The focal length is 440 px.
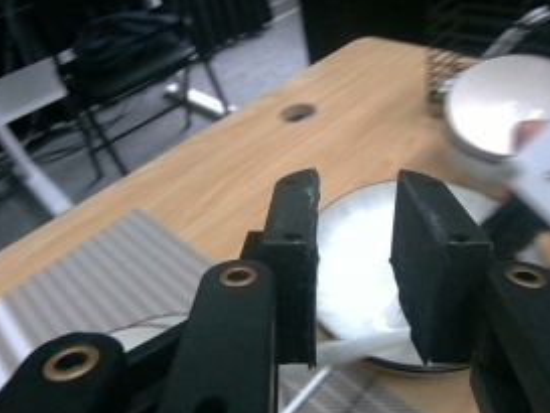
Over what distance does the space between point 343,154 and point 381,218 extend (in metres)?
0.14

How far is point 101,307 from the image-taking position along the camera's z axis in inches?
15.87

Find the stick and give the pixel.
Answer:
[347,351]

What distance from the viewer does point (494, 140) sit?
0.34 m

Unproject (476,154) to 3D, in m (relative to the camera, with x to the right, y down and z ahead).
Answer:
(0.167, -0.043, 0.348)

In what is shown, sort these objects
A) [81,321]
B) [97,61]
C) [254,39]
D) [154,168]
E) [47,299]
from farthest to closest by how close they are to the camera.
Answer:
[254,39] > [97,61] > [154,168] > [47,299] > [81,321]

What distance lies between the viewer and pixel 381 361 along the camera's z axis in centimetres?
27.0

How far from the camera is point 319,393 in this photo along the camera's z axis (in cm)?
30.1

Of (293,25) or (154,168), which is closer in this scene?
(154,168)

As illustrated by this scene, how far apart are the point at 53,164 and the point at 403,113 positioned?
5.754ft

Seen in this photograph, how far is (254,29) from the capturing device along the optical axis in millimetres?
2581

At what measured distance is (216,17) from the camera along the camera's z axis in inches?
94.04

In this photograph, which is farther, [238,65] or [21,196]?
[238,65]

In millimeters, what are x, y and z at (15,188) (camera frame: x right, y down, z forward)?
(-1025, -74, 1832)

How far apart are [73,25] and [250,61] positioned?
0.83 meters

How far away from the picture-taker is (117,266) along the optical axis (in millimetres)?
438

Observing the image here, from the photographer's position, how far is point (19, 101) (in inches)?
66.71

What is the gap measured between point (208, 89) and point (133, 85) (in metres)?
0.87
